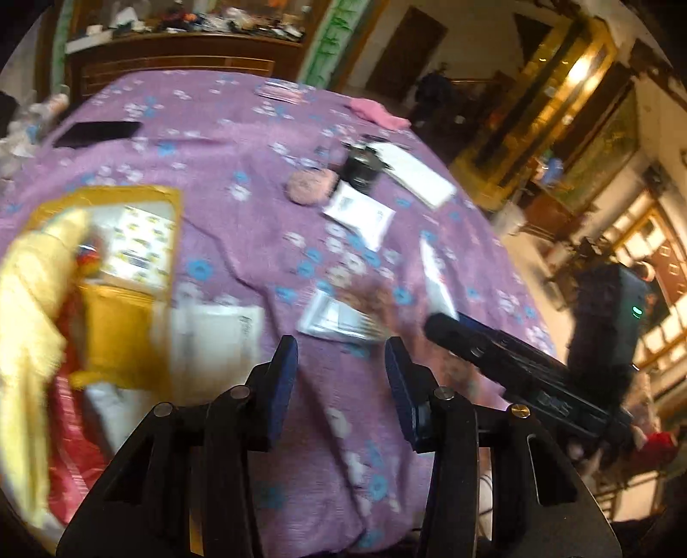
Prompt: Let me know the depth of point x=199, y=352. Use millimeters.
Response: 169

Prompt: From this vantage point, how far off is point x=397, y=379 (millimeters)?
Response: 88

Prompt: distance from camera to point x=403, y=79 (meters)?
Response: 3.516

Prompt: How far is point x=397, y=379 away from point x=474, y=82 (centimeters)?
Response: 371.8

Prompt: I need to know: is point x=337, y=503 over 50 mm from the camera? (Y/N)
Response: Y

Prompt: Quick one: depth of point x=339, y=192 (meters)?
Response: 0.314

